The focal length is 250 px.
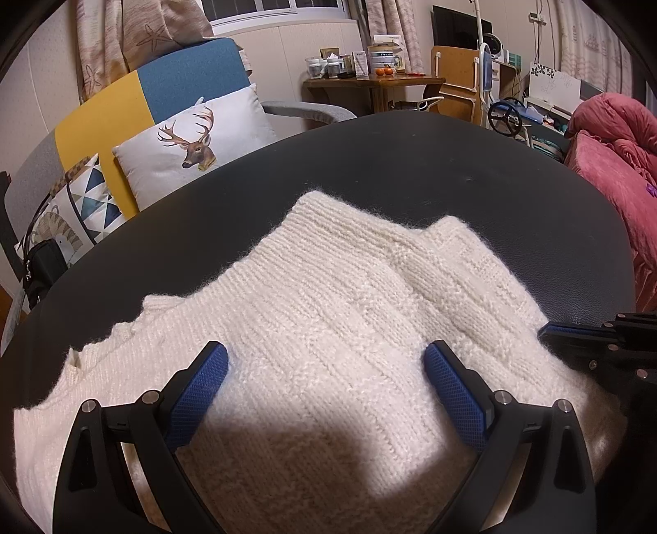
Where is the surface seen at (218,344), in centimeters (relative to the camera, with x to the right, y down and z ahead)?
(-4.8, 3.4, 10.0)

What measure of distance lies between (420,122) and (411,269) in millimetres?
424

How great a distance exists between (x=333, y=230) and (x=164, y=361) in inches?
4.99

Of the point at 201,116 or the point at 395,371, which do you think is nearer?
the point at 395,371

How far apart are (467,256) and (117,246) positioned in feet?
1.332

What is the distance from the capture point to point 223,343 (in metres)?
0.113

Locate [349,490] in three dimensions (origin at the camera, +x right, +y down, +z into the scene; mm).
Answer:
(8, 78, 63)

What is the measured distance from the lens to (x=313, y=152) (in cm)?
34.3

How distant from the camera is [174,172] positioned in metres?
0.609

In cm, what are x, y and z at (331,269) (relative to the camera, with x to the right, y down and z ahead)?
(0.2, 0.1, 13.8)

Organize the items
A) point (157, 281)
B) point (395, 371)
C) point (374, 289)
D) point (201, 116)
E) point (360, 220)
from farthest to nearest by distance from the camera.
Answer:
point (201, 116) → point (157, 281) → point (360, 220) → point (374, 289) → point (395, 371)

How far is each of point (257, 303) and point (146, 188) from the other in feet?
2.418

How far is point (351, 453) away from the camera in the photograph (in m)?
0.072

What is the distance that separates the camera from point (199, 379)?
80 mm

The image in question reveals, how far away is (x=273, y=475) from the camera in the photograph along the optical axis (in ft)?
0.221

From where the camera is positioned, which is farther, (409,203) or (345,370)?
(409,203)

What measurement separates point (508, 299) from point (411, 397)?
80mm

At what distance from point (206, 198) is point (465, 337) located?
0.320 metres

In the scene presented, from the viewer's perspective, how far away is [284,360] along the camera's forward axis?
10.2 cm

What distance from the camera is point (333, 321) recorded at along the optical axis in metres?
0.115

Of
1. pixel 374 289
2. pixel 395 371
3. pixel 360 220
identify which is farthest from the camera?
pixel 360 220

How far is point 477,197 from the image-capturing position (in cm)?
22.5

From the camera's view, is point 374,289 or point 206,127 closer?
point 374,289
